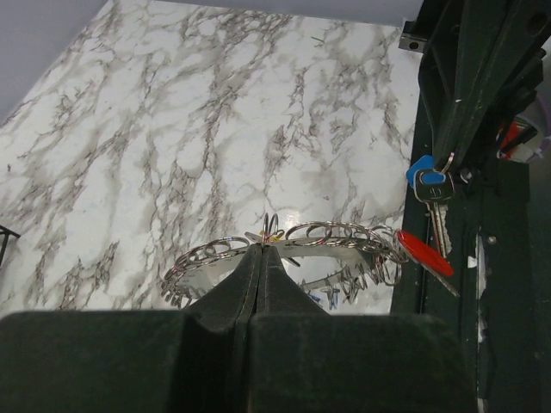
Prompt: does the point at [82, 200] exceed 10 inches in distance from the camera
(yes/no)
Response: Yes

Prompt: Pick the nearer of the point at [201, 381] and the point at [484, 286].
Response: The point at [201, 381]

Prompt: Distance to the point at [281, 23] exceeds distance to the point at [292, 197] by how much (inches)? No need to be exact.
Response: 8 inches

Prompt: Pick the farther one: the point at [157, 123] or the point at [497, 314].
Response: The point at [157, 123]

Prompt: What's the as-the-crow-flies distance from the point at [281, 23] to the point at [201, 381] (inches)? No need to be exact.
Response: 30 inches

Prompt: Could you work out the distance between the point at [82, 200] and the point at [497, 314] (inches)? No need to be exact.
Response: 23 inches

